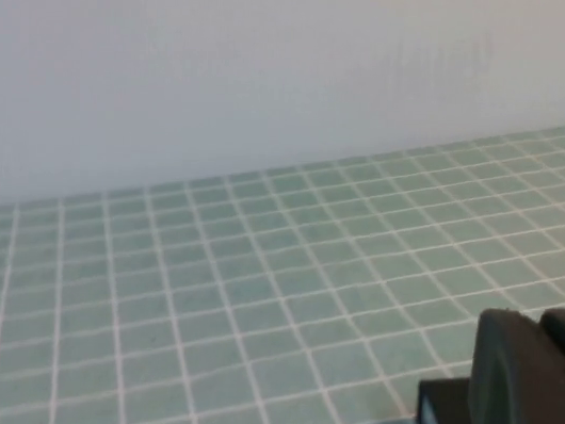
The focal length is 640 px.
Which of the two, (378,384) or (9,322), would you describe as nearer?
(378,384)

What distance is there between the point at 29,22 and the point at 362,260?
403 mm

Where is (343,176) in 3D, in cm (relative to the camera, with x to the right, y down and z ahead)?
(7.4, -4.3, 77.4)

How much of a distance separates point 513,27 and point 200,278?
0.49 m

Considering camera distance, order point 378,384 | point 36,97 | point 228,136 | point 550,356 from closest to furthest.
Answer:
point 550,356 < point 378,384 < point 36,97 < point 228,136

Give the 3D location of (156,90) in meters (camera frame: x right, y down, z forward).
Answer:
(-0.139, -0.135, 0.713)

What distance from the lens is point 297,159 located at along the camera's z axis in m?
0.81

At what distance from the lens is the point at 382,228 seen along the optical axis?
0.67 metres

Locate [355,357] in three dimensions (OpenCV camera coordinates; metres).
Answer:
(0.056, 0.112, 0.496)

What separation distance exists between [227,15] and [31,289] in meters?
0.34

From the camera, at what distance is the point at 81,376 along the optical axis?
489 mm

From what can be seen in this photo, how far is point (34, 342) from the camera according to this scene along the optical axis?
20.75 inches

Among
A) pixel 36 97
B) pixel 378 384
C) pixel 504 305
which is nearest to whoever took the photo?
pixel 378 384

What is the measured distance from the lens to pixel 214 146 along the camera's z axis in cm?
76.9

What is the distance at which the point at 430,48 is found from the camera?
77.0 centimetres

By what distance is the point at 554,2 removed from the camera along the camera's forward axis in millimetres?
781

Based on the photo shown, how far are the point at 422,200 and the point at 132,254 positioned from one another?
318 mm

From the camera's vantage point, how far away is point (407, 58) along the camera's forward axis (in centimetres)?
76.9

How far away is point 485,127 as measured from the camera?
0.85 metres

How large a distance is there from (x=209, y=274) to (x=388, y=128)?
1.098 feet

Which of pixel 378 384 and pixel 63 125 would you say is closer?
pixel 378 384

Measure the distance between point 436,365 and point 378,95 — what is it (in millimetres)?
396

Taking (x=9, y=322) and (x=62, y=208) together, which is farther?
(x=62, y=208)
